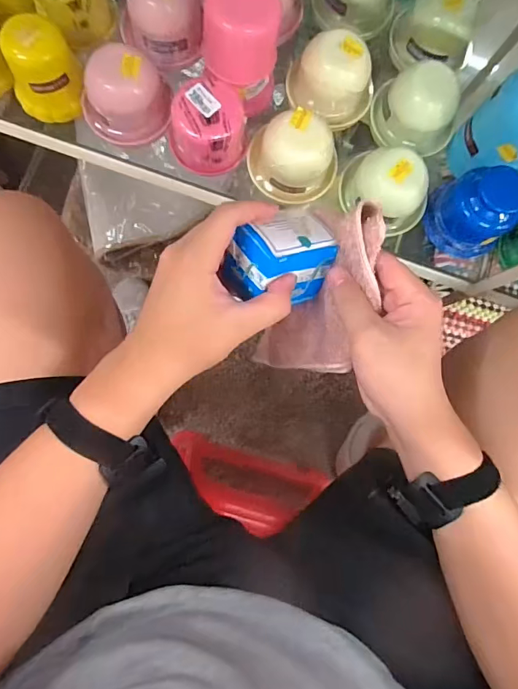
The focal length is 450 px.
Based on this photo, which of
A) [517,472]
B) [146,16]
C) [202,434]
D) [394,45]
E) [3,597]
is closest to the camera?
[3,597]

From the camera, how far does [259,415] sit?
2.971 feet

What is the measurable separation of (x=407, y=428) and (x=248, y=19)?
37.6 centimetres

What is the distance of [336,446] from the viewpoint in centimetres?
91.2

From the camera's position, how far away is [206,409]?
2.879 ft

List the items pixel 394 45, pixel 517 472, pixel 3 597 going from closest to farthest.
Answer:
pixel 3 597 < pixel 517 472 < pixel 394 45

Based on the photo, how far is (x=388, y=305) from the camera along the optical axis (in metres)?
0.336

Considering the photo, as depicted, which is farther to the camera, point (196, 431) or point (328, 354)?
point (196, 431)

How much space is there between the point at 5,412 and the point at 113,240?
42.9 cm

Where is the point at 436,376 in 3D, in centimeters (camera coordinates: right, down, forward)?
(12.6, 2.2, 31.8)

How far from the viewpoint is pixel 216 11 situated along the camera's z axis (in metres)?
0.381

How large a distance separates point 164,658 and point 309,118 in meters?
0.440

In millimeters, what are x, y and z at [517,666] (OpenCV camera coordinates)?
(175, 218, 312)

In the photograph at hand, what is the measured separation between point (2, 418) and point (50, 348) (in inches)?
2.50

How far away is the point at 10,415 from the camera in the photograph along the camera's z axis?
351mm

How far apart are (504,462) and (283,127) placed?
0.366 metres

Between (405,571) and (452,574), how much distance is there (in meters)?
0.104

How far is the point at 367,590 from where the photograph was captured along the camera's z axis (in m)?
0.434

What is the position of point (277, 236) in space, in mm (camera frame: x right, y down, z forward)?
(14, -79, 325)

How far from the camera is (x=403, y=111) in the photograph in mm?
446

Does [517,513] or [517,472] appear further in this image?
[517,472]

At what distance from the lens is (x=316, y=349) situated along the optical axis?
0.393 metres
